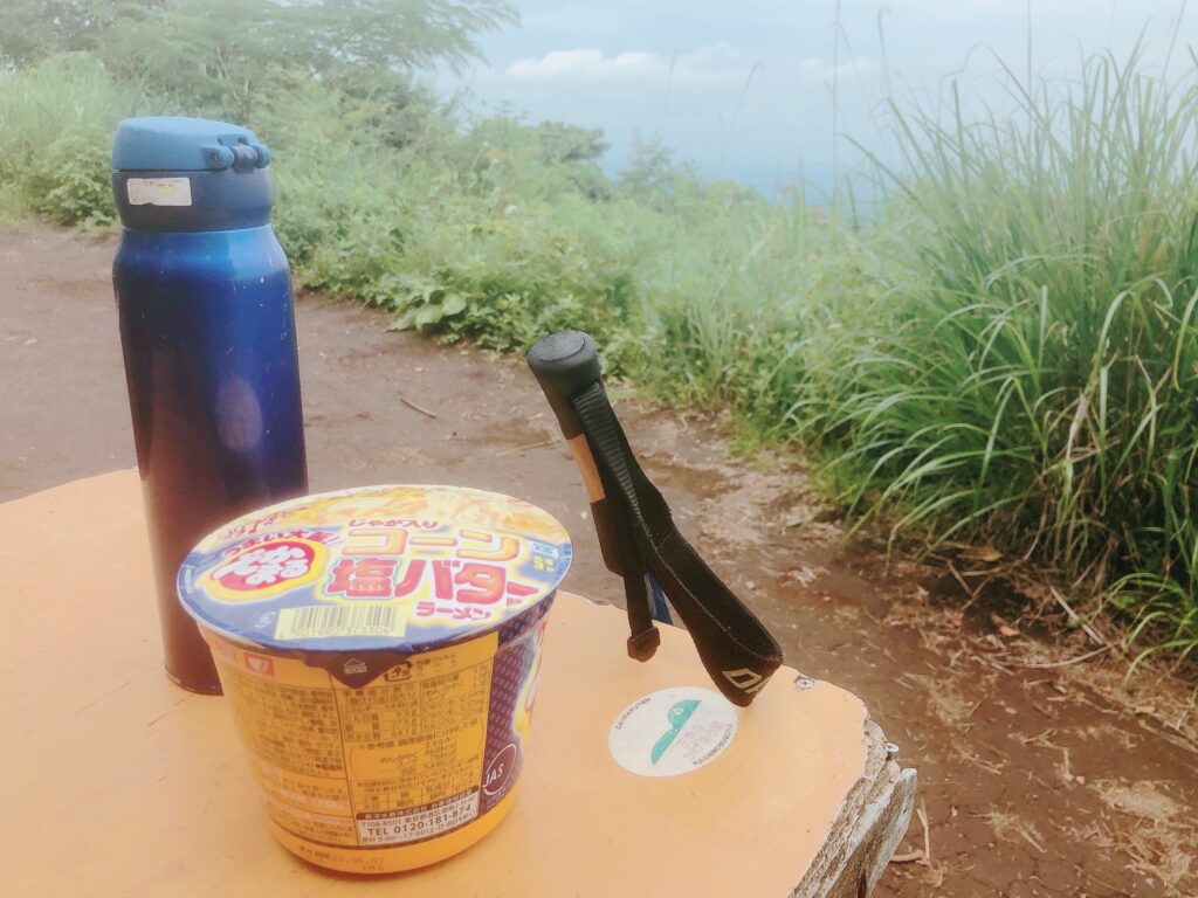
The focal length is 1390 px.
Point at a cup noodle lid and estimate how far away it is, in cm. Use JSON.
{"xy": [376, 568], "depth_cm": 50.7}
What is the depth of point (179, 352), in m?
0.580
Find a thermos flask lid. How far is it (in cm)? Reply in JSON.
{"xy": [186, 145], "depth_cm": 55.5}
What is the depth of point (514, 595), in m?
0.500
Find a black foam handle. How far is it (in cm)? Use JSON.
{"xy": [563, 384], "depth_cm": 56.8}
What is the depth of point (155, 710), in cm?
63.0
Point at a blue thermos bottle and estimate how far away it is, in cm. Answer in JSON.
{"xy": [204, 347], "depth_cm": 57.9}
